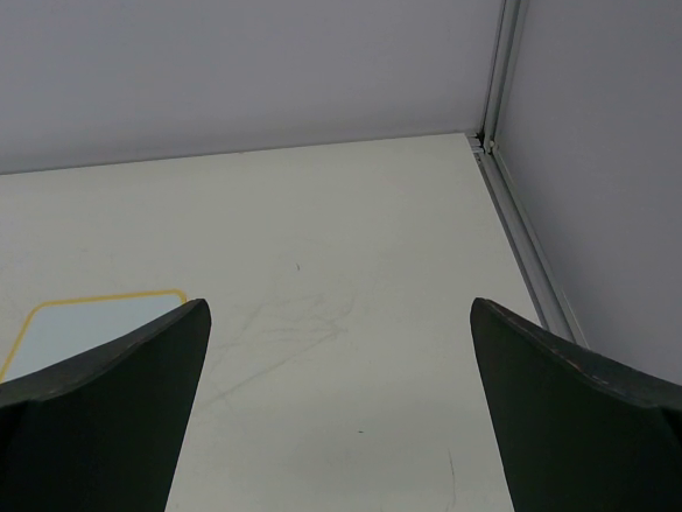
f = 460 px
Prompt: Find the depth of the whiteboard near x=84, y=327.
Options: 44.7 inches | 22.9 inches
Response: 22.9 inches

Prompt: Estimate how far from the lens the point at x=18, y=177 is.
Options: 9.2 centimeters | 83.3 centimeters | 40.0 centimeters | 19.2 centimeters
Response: 83.3 centimeters

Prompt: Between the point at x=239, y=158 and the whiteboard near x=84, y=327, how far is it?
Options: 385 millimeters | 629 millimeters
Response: 385 millimeters

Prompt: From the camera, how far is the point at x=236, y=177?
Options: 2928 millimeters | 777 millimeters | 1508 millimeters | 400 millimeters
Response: 777 millimeters

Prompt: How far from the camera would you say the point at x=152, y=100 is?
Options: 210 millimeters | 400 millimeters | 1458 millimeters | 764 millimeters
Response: 764 millimeters

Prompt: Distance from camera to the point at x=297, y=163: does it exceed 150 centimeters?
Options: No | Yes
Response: No

